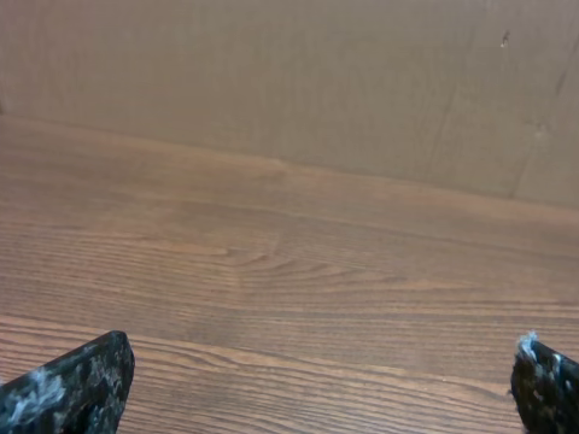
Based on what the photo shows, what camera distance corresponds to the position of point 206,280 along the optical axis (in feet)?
1.187

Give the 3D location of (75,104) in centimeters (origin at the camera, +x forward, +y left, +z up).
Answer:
(61.9, 31.9, 16.9)

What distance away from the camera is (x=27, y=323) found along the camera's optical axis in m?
0.303

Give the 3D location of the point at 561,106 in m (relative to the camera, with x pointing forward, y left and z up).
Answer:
(0.527, -0.393, 0.160)

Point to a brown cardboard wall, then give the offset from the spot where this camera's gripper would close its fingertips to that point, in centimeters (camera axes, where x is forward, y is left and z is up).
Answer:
(339, 83), offset (45.8, -6.3, 22.3)

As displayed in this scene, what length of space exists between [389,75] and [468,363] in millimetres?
396

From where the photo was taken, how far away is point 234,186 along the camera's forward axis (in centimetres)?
52.5

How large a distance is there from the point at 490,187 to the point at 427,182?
0.332ft

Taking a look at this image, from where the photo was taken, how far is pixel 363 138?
1.918 feet

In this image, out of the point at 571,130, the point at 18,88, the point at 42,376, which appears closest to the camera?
the point at 42,376

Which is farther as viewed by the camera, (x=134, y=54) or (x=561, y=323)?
(x=134, y=54)

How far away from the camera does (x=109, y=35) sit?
1.848ft

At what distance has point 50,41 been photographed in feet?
1.897

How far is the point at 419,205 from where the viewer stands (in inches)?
20.94

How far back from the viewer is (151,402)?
257 millimetres

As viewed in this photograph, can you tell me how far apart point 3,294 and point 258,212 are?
0.246 meters

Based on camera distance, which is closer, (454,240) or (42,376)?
(42,376)

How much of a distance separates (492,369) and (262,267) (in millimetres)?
220
